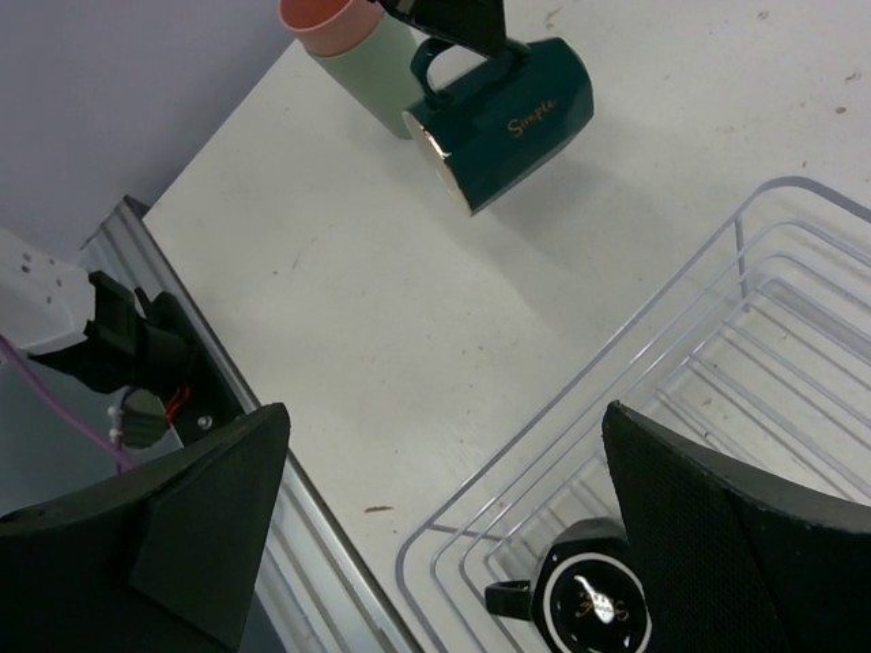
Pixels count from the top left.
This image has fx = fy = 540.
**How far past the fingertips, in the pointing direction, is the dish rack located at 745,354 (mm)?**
138 mm

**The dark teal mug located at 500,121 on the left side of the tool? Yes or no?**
no

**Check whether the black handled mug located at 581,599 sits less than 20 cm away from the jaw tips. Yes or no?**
yes

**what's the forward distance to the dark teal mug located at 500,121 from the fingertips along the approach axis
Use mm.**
223 mm

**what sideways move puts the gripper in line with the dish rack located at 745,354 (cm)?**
20.3 cm right

